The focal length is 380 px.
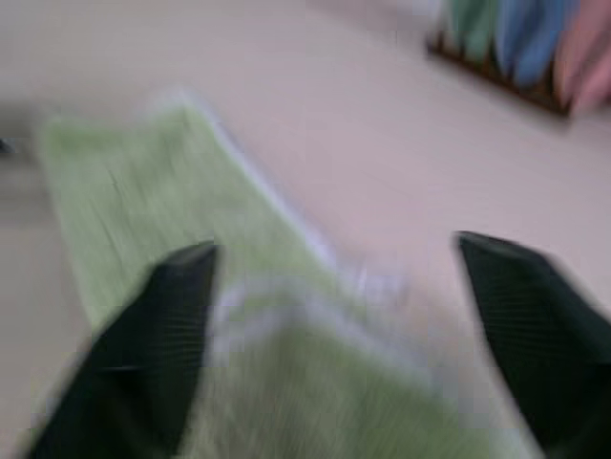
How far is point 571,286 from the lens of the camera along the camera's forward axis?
68 mm

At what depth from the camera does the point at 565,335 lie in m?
0.063

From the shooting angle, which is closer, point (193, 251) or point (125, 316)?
point (125, 316)

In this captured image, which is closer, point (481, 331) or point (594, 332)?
point (594, 332)

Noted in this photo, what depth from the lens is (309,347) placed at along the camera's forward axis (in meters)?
0.158

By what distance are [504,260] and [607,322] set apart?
2.2 centimetres

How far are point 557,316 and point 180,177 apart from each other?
214 mm

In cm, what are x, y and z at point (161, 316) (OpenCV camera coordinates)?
(-2.4, 1.5, 6.6)

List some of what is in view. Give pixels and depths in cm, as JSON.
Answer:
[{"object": "towel", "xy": [285, 374], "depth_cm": 14.8}]

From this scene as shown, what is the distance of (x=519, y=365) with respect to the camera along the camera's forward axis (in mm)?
75

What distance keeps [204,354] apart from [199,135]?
0.218m

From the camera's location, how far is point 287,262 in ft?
0.630

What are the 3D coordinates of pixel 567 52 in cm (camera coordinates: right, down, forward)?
(26.0, -17.3, 36.2)

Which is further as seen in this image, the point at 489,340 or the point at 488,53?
the point at 488,53

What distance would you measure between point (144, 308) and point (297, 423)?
0.091m

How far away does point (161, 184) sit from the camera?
9.05 inches

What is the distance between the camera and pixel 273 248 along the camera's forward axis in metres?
0.198

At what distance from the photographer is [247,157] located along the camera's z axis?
0.265 meters
